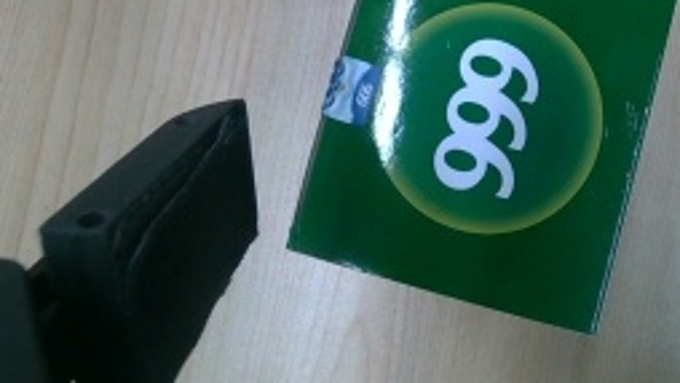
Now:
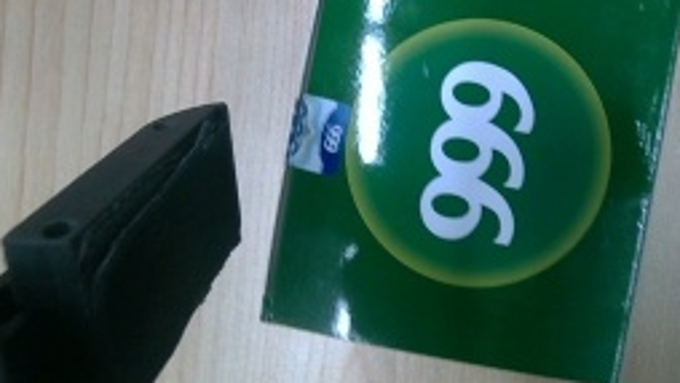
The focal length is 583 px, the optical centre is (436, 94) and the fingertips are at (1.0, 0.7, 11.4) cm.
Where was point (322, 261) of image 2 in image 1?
[345, 200]
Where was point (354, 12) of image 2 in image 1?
out of view
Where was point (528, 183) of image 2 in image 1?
[529, 146]
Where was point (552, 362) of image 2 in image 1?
[539, 307]
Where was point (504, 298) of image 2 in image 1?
[501, 245]
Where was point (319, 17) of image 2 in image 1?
out of view
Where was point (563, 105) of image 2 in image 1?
[564, 83]
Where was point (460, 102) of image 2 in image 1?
[476, 73]
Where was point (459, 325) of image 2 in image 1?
[459, 265]
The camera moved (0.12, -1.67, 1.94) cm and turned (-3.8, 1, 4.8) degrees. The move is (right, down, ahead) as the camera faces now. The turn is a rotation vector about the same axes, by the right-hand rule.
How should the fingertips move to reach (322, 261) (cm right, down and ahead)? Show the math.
Match in image 1: (345, 200)
Lens distortion: small
Without the rotation = (345, 200) rotated by (3.8, -1, -4.8) degrees = (343, 168)
Parallax in y = 168 - 261 = -93 px
Pixels from centre = 168 - 94 = 74 px
Depth = (focal length × move down - pixels from centre × move ahead) / parallax = (583 × (-1.67) - 74 × 1.94) / (-93) = (-973.61 - 143.56) / (-93) = -1117.17 / (-93) = 12.0 cm
Right of the camera = (x - centre x) × depth / focal length = (322 - 436) × 12.0 / 583 = -2.3 cm
Down from the camera = (y - centre y) × depth / focal length = (261 - 94) × 12.0 / 583 = 3.4 cm
From the fingertips = (right, down, depth) - fingertips = (-2.3, 3.4, 12.0) - (1.0, 0.7, 11.4) = (-3.3, 2.7, 0.6) cm
Between the fingers? no
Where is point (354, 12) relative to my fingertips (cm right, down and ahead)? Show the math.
Match in image 1: out of view, so can't triangulate
Depth ≈ 12.0 cm
Right of the camera = (x - centre x) × depth / focal length = (354 - 436) × 12.0 / 583 = -1.7 cm
Down from the camera = (y - centre y) × depth / focal length = (12 - 94) × 12.0 / 583 = -1.7 cm
From the fingertips = (right, down, depth) - fingertips = (-1.7, -1.7, 12.0) - (1.0, 0.7, 11.4) = (-2.7, -2.4, 0.6) cm
Between the fingers? no
